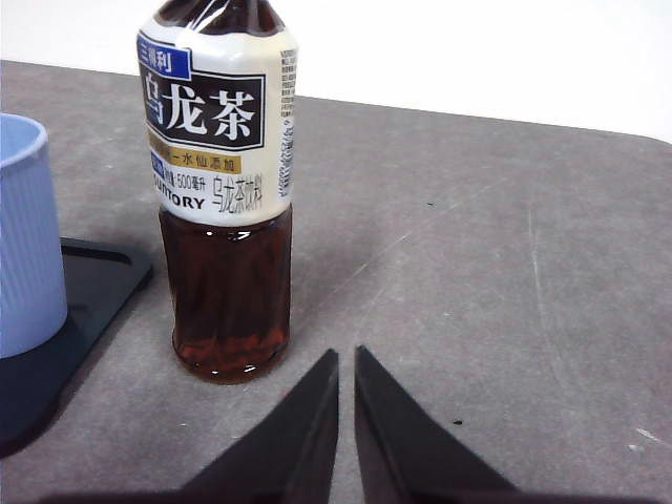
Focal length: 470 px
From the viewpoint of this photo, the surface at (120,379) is 24.7 centimeters away.
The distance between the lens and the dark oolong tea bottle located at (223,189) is 18.7 centimeters.
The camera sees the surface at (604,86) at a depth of 64.6 centimeters.
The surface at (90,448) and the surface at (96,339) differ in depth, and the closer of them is the surface at (90,448).
